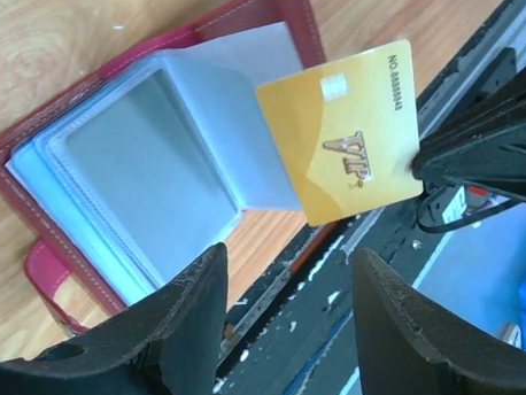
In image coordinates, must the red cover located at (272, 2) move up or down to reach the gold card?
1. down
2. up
1. down
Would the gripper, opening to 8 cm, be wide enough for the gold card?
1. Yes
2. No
1. Yes
